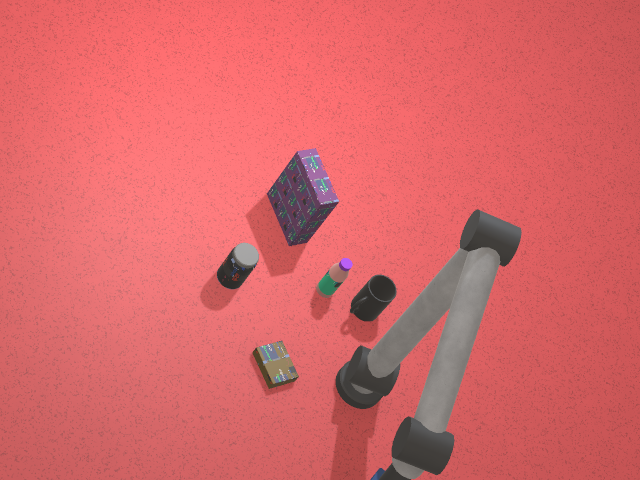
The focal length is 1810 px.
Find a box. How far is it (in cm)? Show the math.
Position in the image: (302, 197)
Opposite edges: (288, 165), (316, 230)
Size in the image = sqrt((316 - 288)^2 + (230 - 165)^2) = 71 px
Real size: about 17.4 cm
Distance = focal length * real size / size in the image = 1810 * 17.4 / 71 = 443.6 cm
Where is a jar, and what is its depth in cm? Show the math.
Position in the image: (238, 266)
Opposite edges: (226, 257), (249, 274)
Size in the image = sqrt((249 - 226)^2 + (274 - 257)^2) = 29 px
Real size: about 6.9 cm
Distance = focal length * real size / size in the image = 1810 * 6.9 / 29 = 430.7 cm
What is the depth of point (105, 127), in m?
4.453
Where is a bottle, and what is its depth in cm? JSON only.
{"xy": [334, 278], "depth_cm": 438.5}
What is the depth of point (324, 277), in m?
4.421
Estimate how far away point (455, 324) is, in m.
3.764
